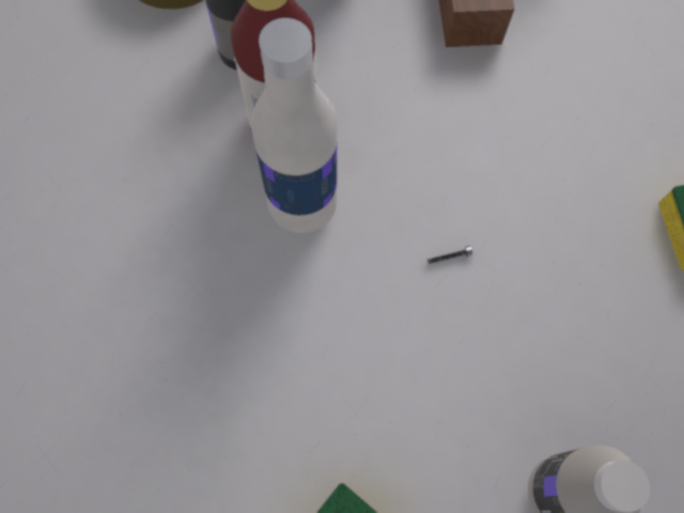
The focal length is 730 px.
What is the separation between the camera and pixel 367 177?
646 mm

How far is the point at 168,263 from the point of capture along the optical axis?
61.8 cm

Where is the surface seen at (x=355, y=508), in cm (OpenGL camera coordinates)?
(1.0, -18.0, -52.3)

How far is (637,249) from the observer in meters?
0.626

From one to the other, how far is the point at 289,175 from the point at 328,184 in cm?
4.8

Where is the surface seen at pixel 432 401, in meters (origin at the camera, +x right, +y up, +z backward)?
(0.072, -0.116, -0.582)

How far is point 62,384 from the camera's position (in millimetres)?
584

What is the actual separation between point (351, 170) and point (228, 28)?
0.520 feet

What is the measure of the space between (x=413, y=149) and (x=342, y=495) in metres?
0.305

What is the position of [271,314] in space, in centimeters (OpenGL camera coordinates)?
(-5.8, -4.8, -60.4)

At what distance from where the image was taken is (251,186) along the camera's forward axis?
25.27 inches

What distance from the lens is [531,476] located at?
55.8 cm

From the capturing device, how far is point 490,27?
0.666m

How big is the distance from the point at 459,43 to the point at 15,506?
0.542m

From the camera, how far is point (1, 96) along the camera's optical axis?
2.193ft

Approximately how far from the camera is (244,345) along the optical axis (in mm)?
596
